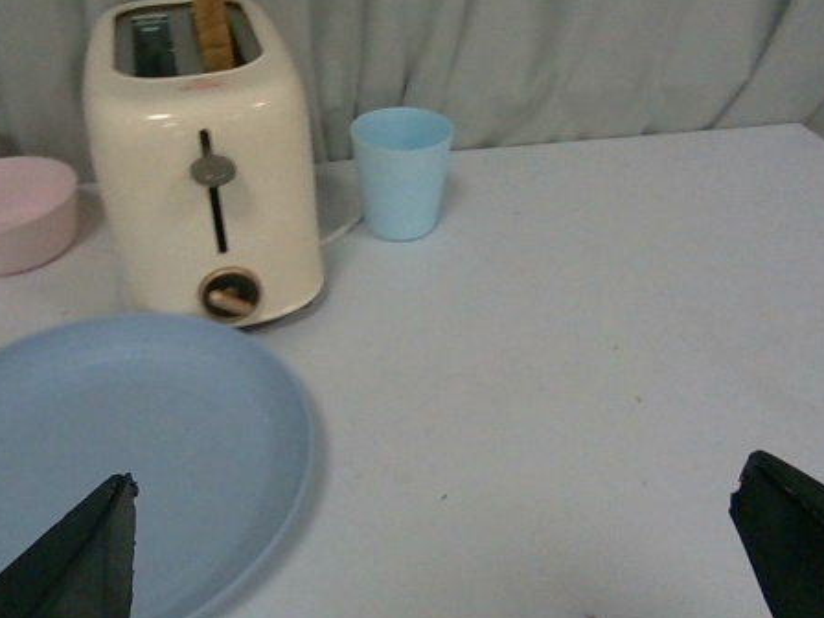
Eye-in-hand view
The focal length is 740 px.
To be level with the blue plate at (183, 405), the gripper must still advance 27 cm.
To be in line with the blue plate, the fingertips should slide 11 cm to the left.
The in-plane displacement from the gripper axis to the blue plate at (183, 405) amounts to 11 cm to the left and 20 cm down.
